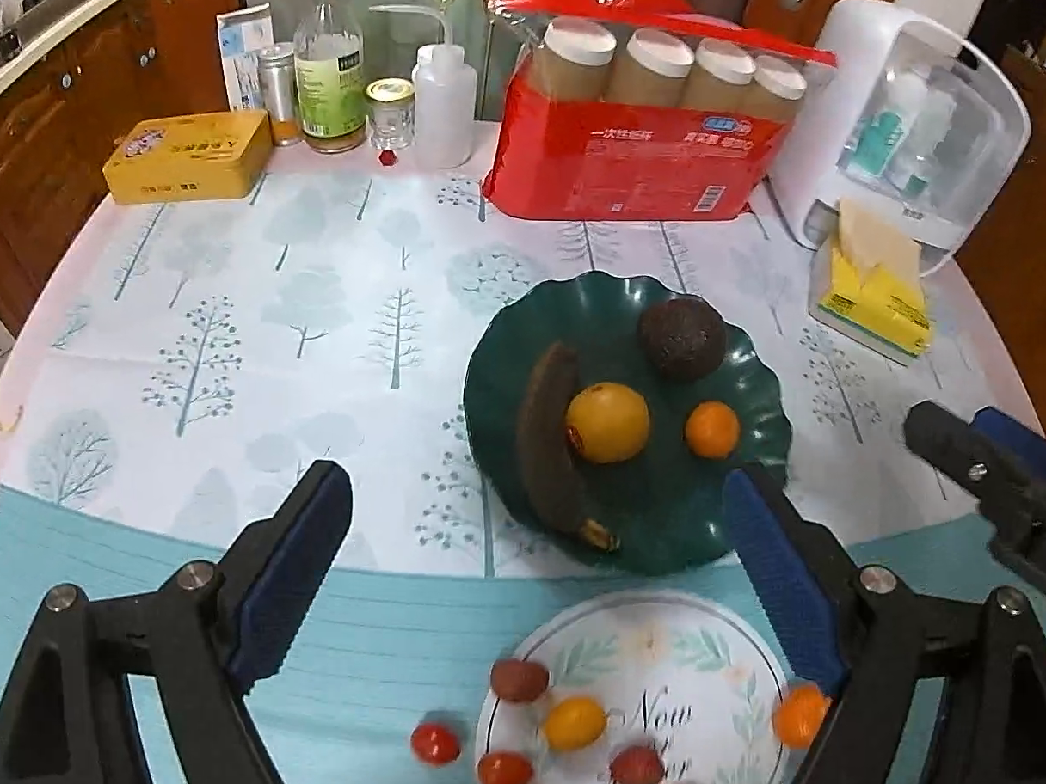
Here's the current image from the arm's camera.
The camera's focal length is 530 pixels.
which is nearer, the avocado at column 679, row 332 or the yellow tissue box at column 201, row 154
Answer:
the avocado
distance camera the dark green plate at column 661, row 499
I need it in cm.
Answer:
33.7 centimeters
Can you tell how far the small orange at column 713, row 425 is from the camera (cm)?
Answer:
34.2 centimeters
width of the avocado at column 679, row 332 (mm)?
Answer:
64 millimeters
